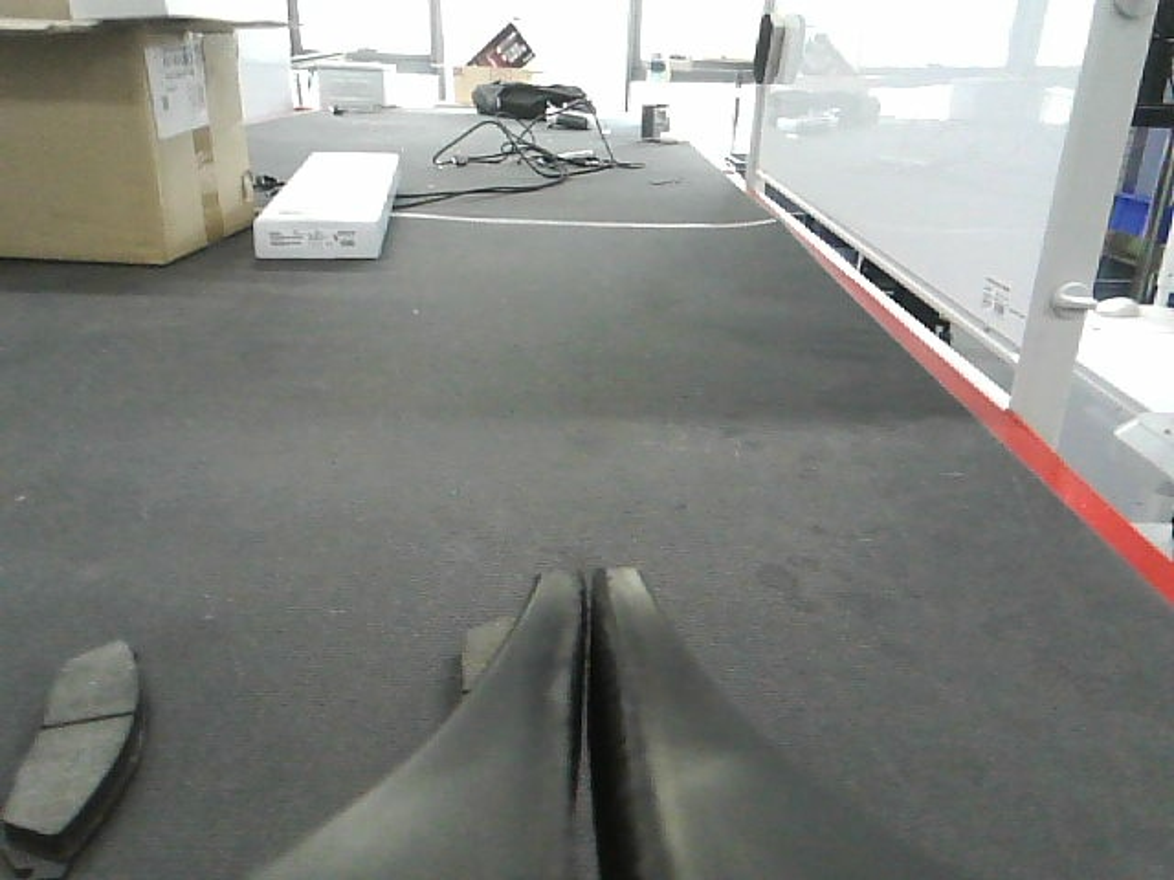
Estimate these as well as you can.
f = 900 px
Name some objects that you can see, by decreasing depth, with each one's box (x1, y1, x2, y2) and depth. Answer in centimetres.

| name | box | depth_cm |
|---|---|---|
| black cable | [396, 99, 644, 207] | 185.9 |
| white box | [253, 152, 400, 258] | 109.3 |
| brown cardboard box | [0, 24, 253, 264] | 96.1 |
| white framed clear panel | [761, 0, 1095, 352] | 93.1 |
| gray brake pad | [0, 642, 143, 880] | 33.4 |

